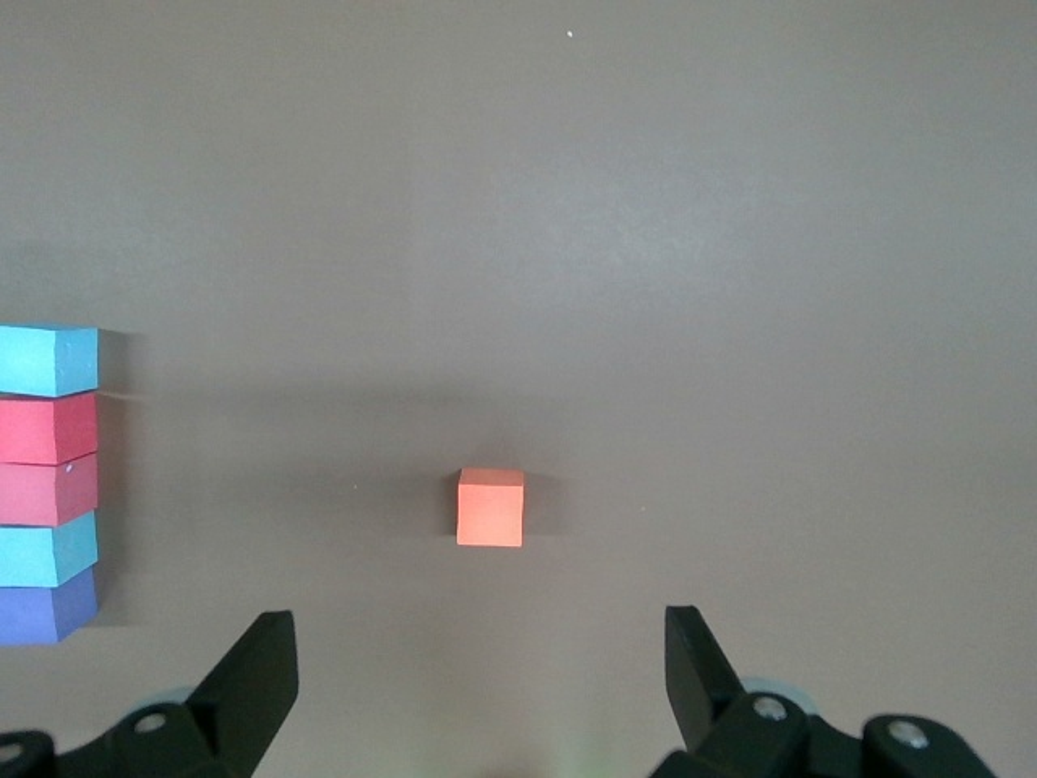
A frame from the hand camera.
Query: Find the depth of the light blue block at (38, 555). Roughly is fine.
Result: 588 mm
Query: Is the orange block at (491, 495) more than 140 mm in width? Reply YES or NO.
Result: NO
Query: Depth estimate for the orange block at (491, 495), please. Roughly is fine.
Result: 589 mm
